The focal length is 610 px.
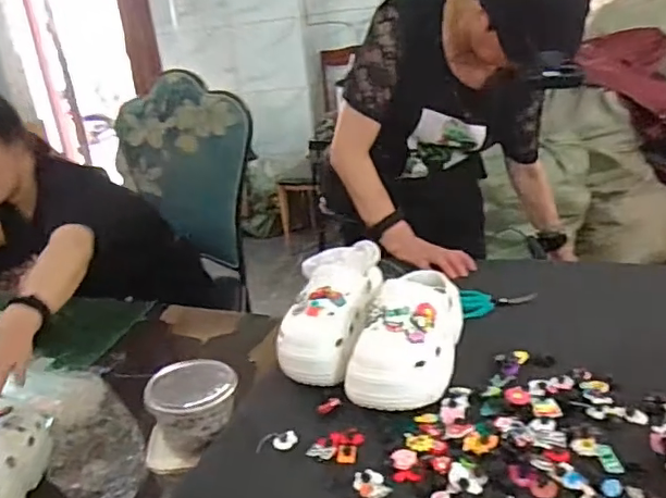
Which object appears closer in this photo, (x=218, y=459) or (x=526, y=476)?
(x=526, y=476)

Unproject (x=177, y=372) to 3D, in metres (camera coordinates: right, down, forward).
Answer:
(-0.199, 0.159, 0.772)

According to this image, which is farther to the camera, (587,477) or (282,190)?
(282,190)

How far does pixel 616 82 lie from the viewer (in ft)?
7.828

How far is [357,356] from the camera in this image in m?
0.721

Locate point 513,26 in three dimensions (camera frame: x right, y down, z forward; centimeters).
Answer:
(30.2, -37.4, 103.5)

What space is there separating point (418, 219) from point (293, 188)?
1.680 meters

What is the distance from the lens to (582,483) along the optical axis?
23.25 inches

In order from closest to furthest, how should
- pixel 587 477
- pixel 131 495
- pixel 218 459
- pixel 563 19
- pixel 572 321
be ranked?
pixel 587 477, pixel 218 459, pixel 131 495, pixel 563 19, pixel 572 321

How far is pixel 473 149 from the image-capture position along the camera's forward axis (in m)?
1.310

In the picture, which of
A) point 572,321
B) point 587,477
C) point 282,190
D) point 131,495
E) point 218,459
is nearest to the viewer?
point 587,477

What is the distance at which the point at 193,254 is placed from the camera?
5.177 feet

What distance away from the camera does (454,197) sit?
1361 millimetres

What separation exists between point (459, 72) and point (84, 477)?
37.77 inches

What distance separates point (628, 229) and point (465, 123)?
1411 mm

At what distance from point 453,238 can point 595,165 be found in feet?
3.885

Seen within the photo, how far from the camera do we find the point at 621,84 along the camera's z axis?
2.404 meters

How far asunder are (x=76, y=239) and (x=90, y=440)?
366 millimetres

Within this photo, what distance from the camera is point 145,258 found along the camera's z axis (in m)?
1.418

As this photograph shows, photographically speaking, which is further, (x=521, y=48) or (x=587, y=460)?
(x=521, y=48)

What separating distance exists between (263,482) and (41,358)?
62.4 cm

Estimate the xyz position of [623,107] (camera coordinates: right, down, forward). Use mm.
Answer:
(1058, -519, 2268)

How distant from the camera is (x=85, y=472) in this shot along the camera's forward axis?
74.9cm
